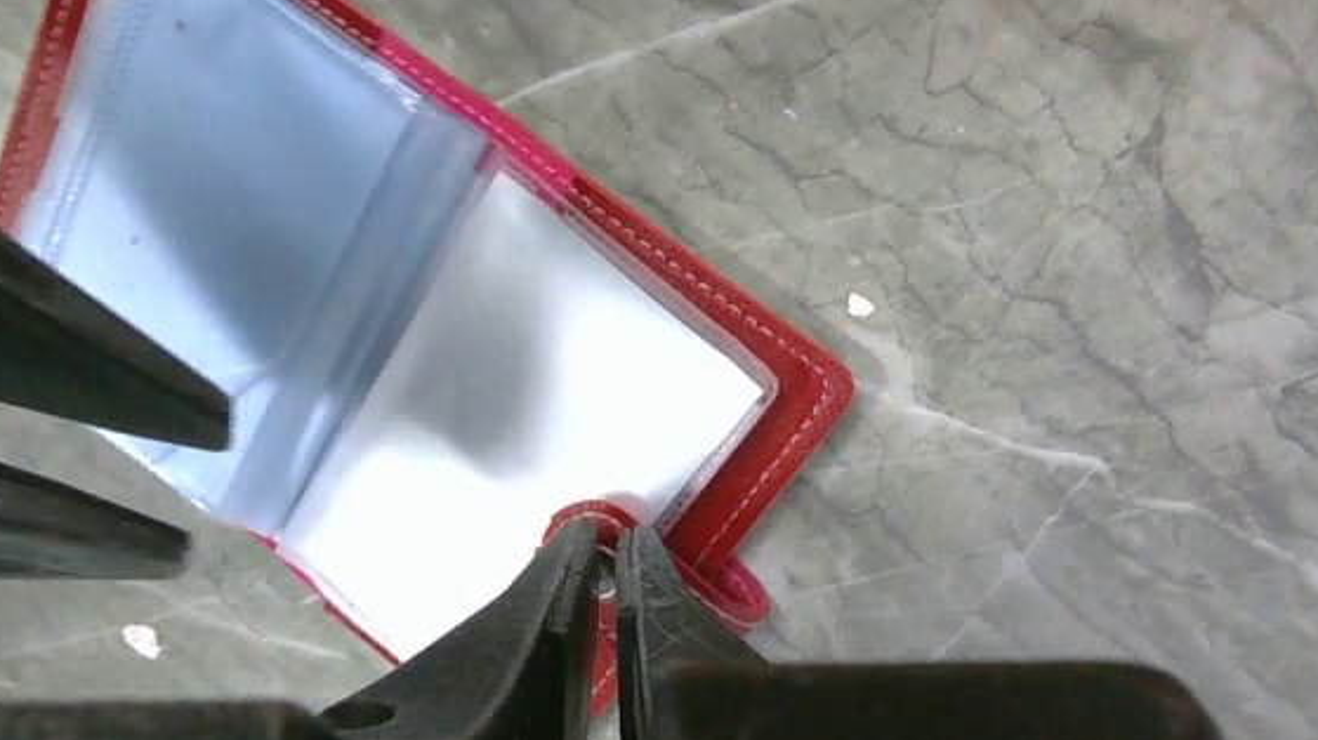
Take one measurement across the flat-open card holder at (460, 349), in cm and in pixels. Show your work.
Physical size ≈ 17.0 cm
Edges: (27, 72), (757, 614)
Apparent size = √((757 − 27)² + (614 − 72)²) = 909 px
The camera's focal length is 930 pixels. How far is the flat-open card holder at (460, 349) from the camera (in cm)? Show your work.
Depth = focal length × physical size / apparent size = 930 × 17.0 / 909 = 17.4 cm
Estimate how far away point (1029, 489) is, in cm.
15.2
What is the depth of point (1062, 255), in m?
0.141
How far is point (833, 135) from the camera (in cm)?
14.6
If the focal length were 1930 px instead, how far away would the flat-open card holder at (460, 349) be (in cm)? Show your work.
Depth = focal length × physical size / apparent size = 1930 × 17.0 / 909 = 36.1 cm
